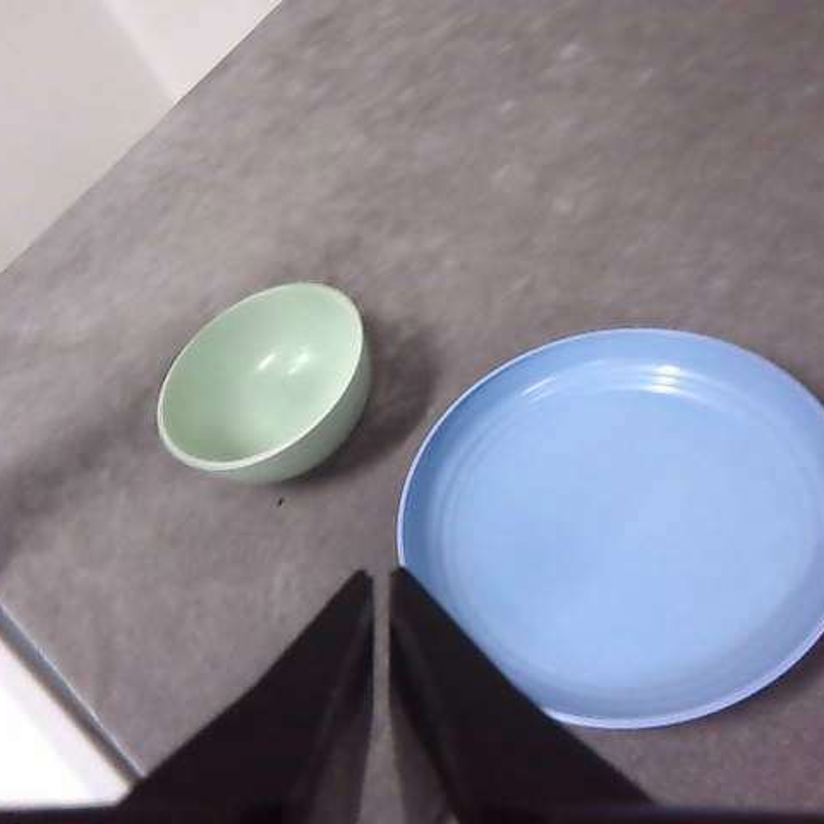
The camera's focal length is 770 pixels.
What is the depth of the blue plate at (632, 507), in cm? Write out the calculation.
Real span ≈ 19.4 cm
Opposite edges: (503, 365), (784, 671)
Span in pixels = √((784 − 503)² + (671 − 365)²) = 415 px
Distance from the camera = focal length × real span / span in pixels = 770 × 19.4 / 415 = 36.0 cm
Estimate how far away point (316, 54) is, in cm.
78.4
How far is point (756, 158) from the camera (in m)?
0.470
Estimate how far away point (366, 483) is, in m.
0.442
